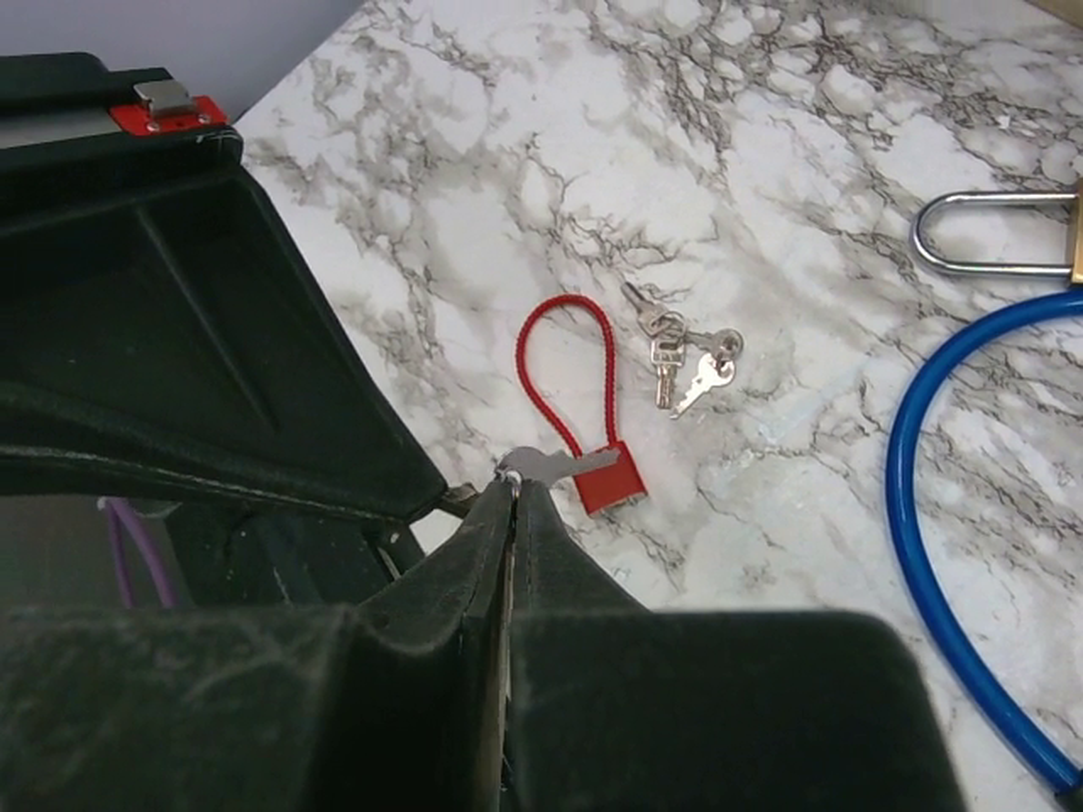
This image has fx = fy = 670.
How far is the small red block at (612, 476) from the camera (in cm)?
35.1
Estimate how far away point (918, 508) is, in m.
0.311
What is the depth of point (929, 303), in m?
0.337
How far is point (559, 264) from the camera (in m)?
0.422
